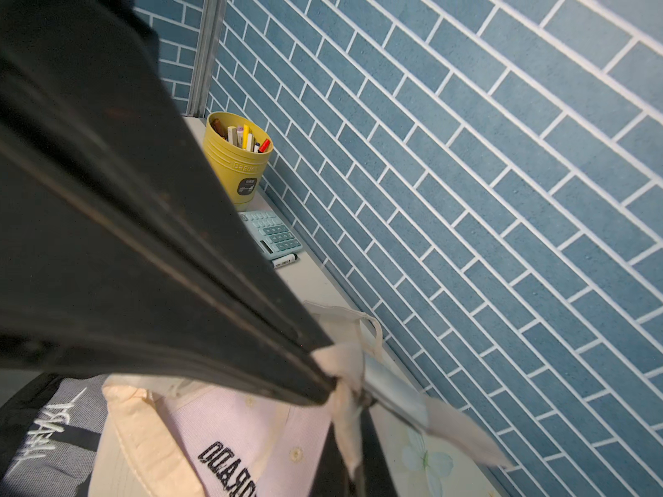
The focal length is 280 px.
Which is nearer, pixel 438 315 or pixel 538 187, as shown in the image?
pixel 538 187

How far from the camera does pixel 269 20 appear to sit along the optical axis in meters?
0.62

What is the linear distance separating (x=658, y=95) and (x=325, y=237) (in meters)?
0.55

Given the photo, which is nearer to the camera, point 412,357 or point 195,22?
point 412,357

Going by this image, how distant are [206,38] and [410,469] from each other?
968 mm

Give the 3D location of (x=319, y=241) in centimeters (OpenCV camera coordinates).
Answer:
(-2.6, -1.4, 67.2)

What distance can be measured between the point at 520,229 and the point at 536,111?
6.08 inches

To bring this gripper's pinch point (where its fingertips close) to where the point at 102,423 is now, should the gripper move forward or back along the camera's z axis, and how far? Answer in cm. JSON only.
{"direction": "forward", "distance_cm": 20.8}

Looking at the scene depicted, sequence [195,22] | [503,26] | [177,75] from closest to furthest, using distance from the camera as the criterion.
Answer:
[503,26] < [195,22] < [177,75]

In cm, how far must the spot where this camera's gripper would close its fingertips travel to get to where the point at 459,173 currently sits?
44.7

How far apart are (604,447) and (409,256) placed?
1.309 ft

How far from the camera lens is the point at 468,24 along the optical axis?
1.326 ft

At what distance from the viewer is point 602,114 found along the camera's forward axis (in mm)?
343

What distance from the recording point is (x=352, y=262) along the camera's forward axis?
2.058 feet

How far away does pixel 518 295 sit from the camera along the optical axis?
0.44 m

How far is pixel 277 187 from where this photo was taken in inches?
28.35

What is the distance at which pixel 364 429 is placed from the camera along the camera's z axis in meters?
0.08

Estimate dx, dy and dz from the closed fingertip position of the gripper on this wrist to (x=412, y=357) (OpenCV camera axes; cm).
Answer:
(17.0, 16.5, 49.1)

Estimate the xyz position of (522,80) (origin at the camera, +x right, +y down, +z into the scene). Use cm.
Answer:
(26.4, -21.6, 37.9)

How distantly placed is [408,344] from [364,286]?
5.88 inches

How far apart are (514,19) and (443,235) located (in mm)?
295

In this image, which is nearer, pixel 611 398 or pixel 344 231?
pixel 611 398

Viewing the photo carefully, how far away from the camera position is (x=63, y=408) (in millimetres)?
298

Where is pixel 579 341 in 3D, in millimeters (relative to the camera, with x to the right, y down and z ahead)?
(371, 130, 396)

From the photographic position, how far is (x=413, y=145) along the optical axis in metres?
0.49

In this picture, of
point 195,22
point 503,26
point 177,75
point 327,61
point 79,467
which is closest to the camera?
point 79,467

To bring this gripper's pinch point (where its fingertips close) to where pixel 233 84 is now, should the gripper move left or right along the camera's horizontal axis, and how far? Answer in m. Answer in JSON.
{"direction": "left", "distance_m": 0.251}
